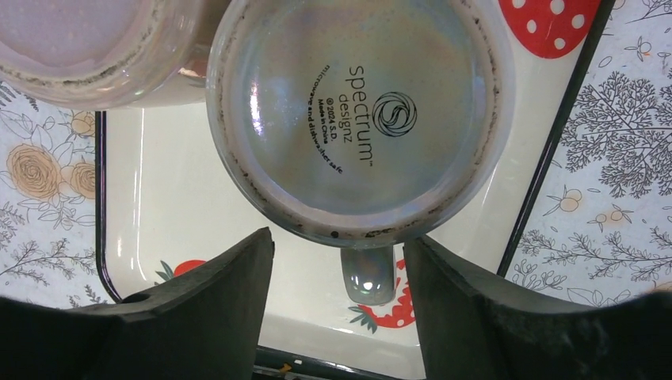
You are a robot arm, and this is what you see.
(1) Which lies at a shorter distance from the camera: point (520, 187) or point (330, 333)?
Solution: Point (520, 187)
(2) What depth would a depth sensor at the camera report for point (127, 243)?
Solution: Approximately 0.242 metres
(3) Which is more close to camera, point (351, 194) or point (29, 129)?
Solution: Point (351, 194)
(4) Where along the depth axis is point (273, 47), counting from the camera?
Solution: Approximately 0.090 metres
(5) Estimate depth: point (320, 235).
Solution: Approximately 0.102 metres
